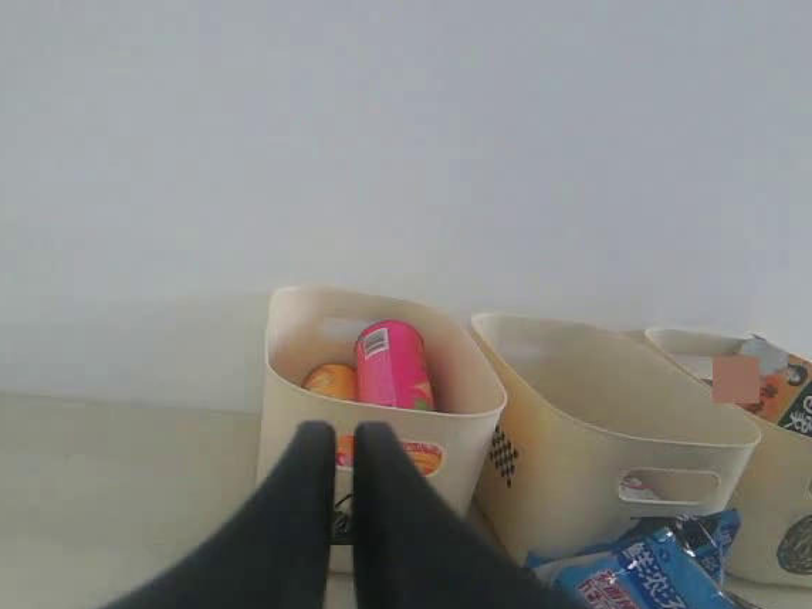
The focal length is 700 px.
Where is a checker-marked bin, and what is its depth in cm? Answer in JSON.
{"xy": [315, 325], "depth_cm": 68.6}
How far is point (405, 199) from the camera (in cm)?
65.1
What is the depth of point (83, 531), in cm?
50.6
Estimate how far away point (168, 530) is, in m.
0.524
